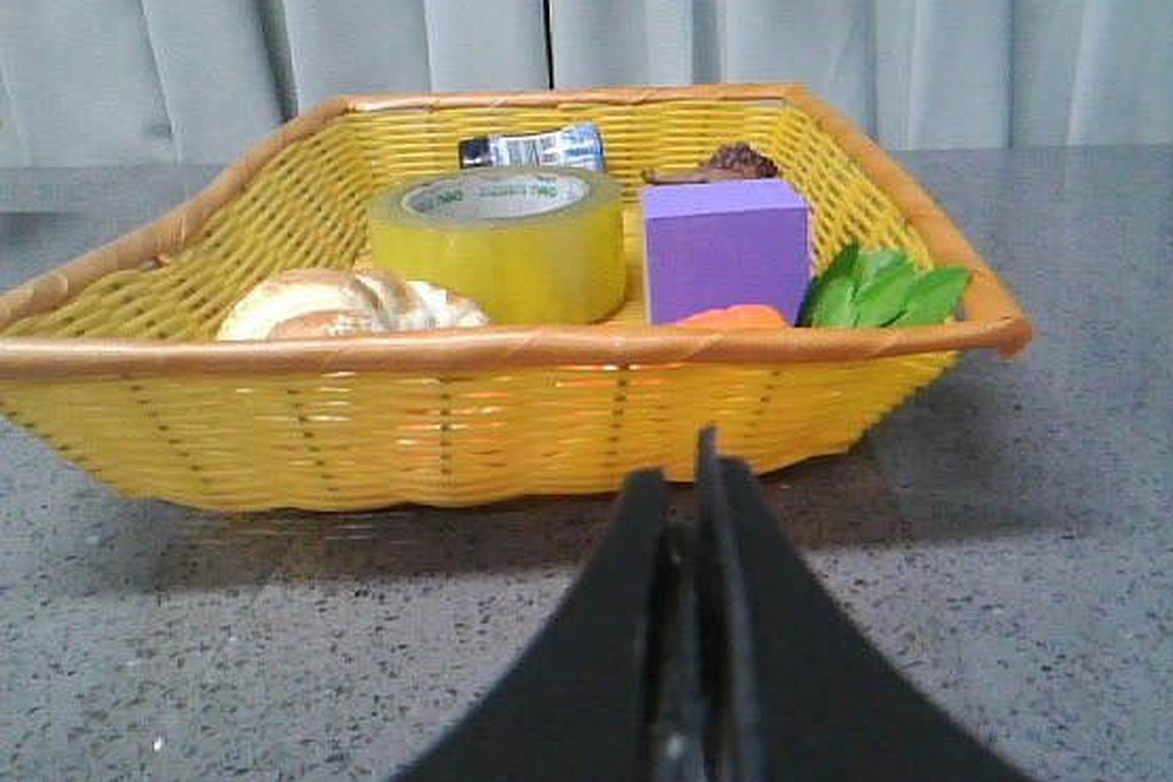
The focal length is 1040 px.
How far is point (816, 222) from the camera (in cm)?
48.7
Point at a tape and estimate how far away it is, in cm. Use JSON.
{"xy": [518, 237], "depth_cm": 41.6}
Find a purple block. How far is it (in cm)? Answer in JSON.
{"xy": [725, 244], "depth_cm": 37.4}
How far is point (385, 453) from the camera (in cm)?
28.1
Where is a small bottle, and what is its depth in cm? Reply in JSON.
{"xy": [571, 146], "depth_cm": 58.1}
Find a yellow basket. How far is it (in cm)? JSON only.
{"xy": [480, 413], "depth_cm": 27.4}
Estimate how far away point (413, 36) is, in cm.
76.8
